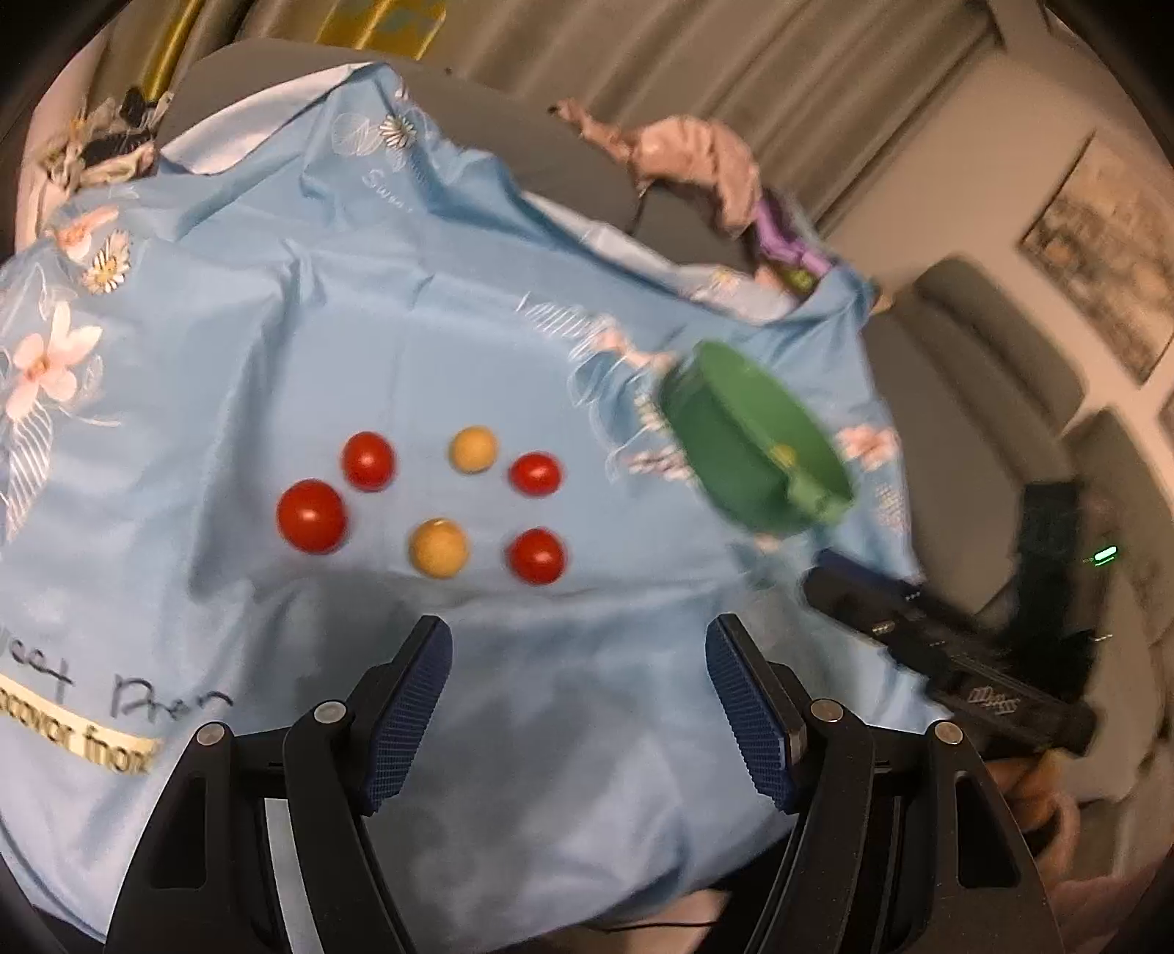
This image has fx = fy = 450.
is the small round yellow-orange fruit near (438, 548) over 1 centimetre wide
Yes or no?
yes
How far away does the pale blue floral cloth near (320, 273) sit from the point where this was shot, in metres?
0.26 metres or so.
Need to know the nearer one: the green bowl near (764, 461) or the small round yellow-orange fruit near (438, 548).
Going with the small round yellow-orange fruit.
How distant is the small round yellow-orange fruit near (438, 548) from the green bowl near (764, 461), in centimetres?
Straight line: 23 centimetres.
